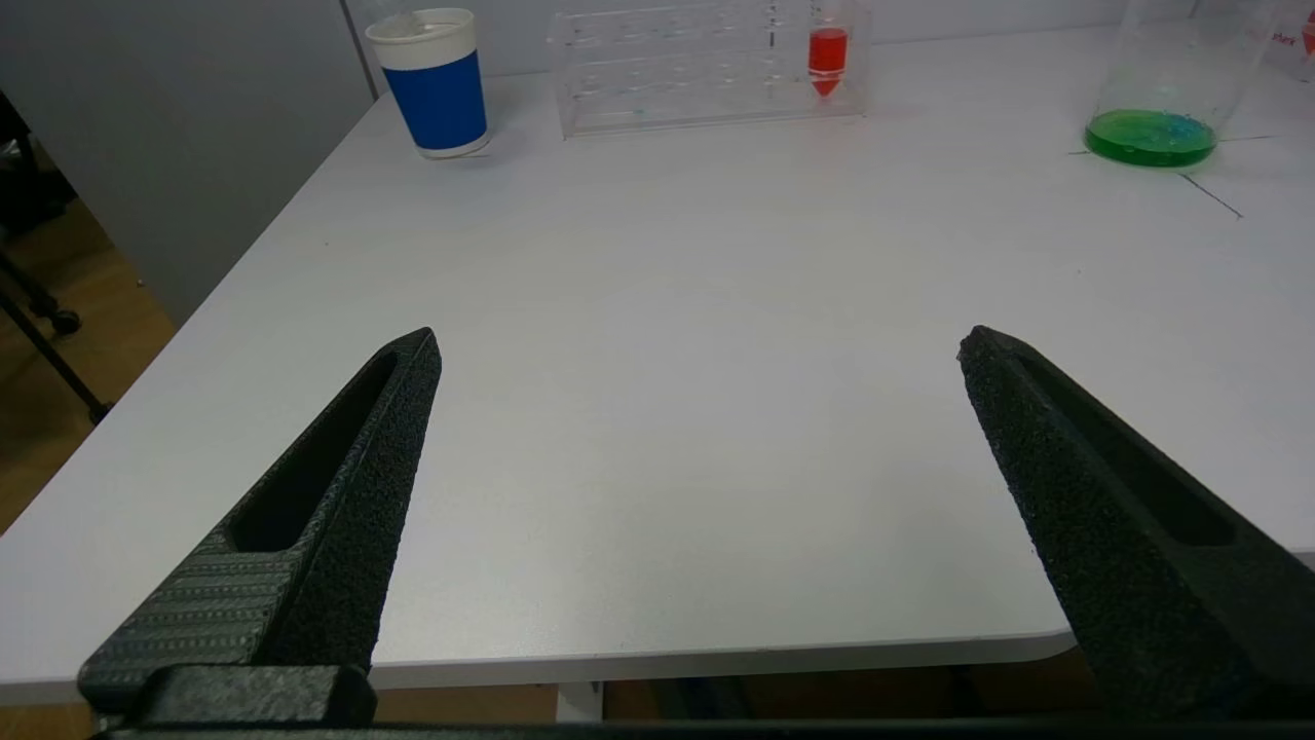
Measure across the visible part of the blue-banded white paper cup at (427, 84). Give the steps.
Physical size ~ 6.6 cm
Opposite edges: (391, 89), (480, 78)
Size in pixels = sqrt((480 - 391)**2 + (89 - 78)**2) = 90 px
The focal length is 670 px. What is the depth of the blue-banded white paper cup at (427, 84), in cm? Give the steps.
Depth = focal length * physical size / size in pixels = 670 * 6.6 / 90 = 49.1 cm
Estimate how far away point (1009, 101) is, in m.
0.53
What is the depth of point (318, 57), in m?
0.71
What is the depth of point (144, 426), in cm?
31.9
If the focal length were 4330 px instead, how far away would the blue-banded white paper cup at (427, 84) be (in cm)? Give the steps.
Depth = focal length * physical size / size in pixels = 4330 * 6.6 / 90 = 317.5 cm
